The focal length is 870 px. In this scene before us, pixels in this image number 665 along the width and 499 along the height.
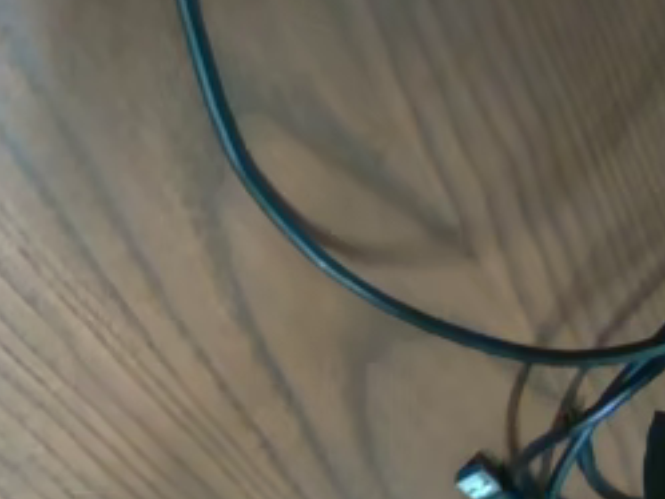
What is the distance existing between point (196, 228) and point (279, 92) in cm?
4.4

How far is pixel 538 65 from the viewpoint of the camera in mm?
264

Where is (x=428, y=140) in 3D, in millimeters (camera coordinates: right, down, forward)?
(28, -33, 259)

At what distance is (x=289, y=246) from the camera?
25.6 cm

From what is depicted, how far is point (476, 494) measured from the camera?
33.2 centimetres

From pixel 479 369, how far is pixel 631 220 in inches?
2.88

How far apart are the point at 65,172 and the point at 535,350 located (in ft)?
0.563

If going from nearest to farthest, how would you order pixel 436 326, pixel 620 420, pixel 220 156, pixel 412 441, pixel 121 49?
1. pixel 121 49
2. pixel 220 156
3. pixel 436 326
4. pixel 412 441
5. pixel 620 420

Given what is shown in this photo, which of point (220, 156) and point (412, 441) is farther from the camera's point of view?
point (412, 441)

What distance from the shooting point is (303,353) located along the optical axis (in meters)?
0.274

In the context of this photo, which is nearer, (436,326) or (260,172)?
(260,172)

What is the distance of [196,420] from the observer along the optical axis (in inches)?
10.58

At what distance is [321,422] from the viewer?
0.290 metres

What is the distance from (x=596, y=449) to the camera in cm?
35.2

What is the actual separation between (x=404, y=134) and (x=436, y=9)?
37 millimetres

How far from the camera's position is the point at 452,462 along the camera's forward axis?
0.323m

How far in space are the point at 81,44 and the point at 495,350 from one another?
0.171 meters

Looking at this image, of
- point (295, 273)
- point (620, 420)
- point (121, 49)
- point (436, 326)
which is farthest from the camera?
point (620, 420)

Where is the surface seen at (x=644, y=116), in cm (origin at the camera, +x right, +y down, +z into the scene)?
(10.1, -4.4, 29.0)

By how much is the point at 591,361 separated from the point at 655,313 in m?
0.040

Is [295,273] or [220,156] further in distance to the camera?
[295,273]

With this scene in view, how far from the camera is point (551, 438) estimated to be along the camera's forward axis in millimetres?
338

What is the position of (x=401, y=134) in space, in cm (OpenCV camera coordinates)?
(2.0, -3.4, 25.5)
